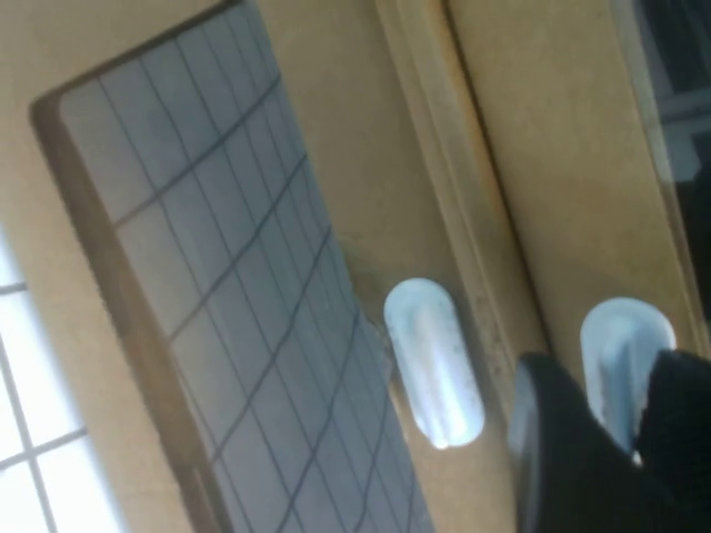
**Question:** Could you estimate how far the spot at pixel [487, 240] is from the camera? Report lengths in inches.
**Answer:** Roughly 5.3in

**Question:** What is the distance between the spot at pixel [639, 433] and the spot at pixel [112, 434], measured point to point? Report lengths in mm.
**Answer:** Roughly 149mm

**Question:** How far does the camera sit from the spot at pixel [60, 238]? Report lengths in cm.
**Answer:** Roughly 18.8cm

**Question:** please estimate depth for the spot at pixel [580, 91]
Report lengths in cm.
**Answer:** Roughly 12.0cm

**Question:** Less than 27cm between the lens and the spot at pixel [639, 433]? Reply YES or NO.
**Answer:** YES

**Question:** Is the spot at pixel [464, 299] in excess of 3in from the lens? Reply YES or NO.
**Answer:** YES

